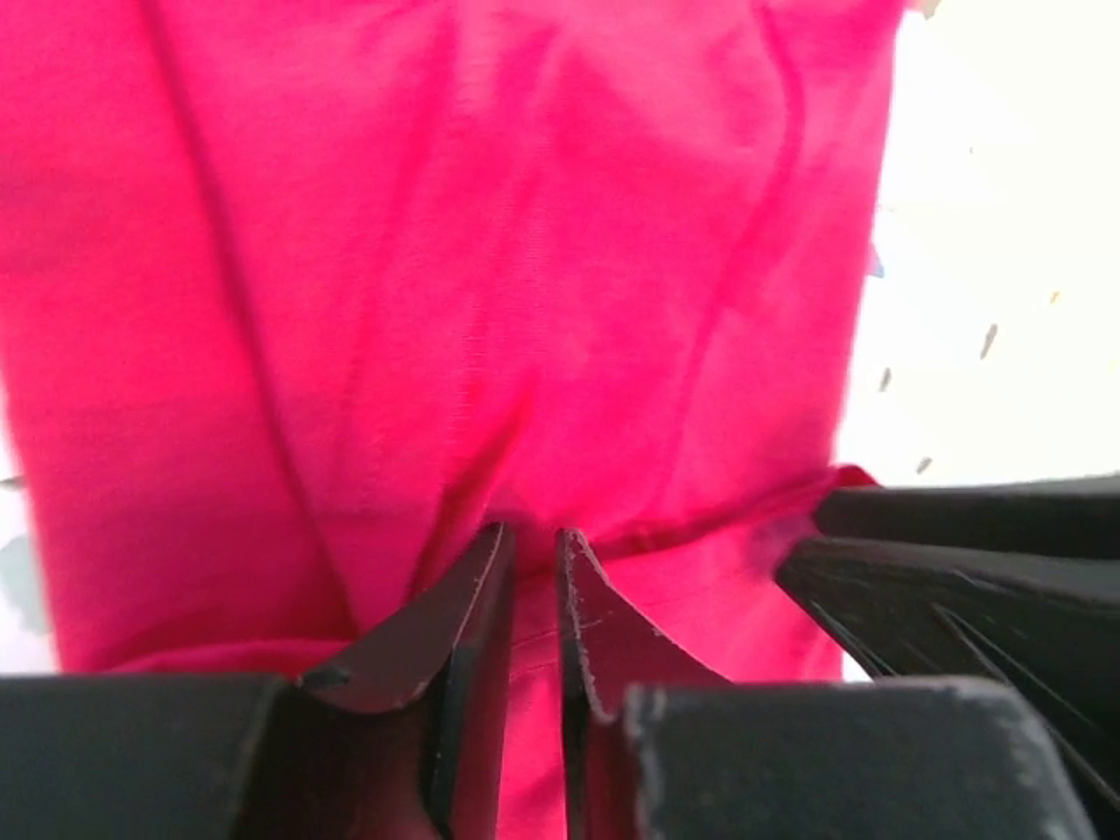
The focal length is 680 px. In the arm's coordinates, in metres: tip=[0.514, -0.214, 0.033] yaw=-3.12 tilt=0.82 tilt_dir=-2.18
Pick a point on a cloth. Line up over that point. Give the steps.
Cloth: at (378, 279)
Spot straight below the gripper: (513, 525)
Offset right in the picture ≈ -0.030 m
Offset up in the picture ≈ 0.055 m
Picture right, in the arm's axes = (cos(yaw), sin(yaw)) = (cos(-3.12), sin(-3.12)) = (-1.000, -0.022)
Picture up, in the arm's axes = (-sin(yaw), cos(yaw)) = (0.022, -1.000)
Move = offset right × picture right + offset up × picture up = -0.030 × (-1.000, -0.022) + 0.055 × (0.022, -1.000) = (0.031, -0.054) m
Target = tip + move = (0.514, -0.214) + (0.031, -0.054) = (0.545, -0.268) m
Length of the move = √(0.031² + (-0.054)²) = 0.062 m
Lined up already (within 0.02 m)? 0.062 ≥ 0.02, so no
